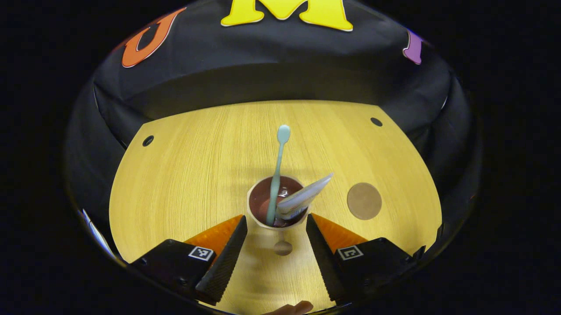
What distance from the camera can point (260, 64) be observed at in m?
0.290

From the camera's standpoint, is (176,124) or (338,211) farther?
(176,124)

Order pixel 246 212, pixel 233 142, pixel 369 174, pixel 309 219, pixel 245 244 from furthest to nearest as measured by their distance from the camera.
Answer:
pixel 233 142 → pixel 369 174 → pixel 246 212 → pixel 245 244 → pixel 309 219

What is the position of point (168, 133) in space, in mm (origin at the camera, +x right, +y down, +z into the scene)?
(-358, -109, 342)

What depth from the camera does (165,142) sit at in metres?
0.317

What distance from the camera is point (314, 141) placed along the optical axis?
33.0cm

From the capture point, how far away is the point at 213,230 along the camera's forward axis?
0.105 metres

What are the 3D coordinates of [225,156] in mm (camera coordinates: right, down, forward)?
(-119, -15, 297)

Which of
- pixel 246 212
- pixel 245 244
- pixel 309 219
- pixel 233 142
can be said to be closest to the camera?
pixel 309 219

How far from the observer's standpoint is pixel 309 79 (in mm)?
354

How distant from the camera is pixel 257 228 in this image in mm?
207

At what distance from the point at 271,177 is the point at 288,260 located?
6.36 inches

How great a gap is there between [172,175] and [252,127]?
250 millimetres

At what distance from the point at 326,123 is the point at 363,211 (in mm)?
287

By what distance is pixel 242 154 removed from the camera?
0.304m

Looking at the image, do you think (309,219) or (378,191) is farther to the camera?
(378,191)

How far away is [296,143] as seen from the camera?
323 mm

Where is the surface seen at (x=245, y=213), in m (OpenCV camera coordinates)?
(-0.057, 0.099, 0.224)

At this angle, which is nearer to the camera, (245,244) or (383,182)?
(245,244)

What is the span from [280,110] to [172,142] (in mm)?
349

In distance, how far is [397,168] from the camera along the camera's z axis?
291 millimetres

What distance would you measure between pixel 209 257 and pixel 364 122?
54.4cm

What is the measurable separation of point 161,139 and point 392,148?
74.4cm
